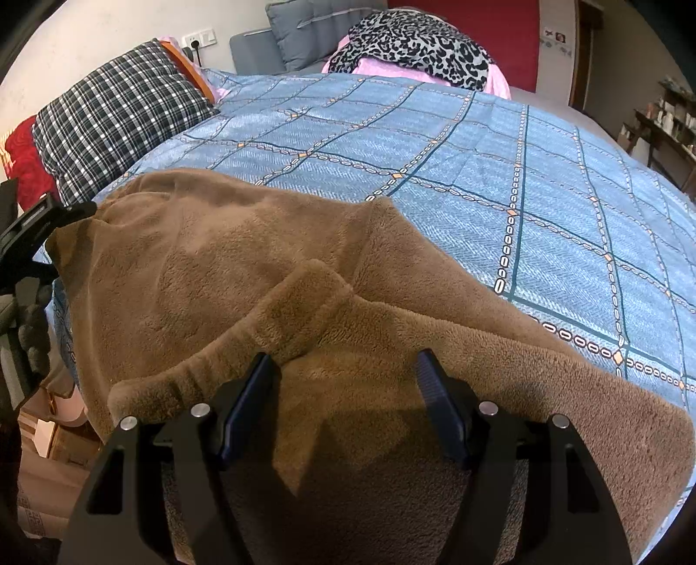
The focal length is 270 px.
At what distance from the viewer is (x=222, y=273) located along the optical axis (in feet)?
0.56

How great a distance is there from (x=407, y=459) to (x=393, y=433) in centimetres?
1.4

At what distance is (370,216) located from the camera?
0.17m

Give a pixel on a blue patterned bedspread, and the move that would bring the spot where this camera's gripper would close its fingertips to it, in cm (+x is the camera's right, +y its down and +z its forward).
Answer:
[500,165], offset (21.2, -20.4, 16.0)

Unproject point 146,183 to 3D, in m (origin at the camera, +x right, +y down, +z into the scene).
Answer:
(-0.252, -0.134, 0.252)

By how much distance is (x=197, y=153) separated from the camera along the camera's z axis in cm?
38.0

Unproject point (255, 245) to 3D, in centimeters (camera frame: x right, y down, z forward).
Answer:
(-6.2, -3.0, 18.1)

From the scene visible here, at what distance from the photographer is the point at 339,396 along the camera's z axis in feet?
0.38

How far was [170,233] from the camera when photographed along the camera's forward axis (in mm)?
204

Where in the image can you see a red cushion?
(26,170)

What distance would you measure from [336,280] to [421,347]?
0.175 ft

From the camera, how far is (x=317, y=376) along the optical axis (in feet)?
0.41

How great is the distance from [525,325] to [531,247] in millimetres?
119

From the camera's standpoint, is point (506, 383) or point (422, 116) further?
point (422, 116)

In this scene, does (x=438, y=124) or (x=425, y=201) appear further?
(x=438, y=124)

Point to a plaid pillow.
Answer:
[117, 126]

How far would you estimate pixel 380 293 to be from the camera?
14.3 cm

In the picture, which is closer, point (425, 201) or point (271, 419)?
point (271, 419)

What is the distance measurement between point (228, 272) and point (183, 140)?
0.47m

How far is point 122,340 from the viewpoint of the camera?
14.5cm
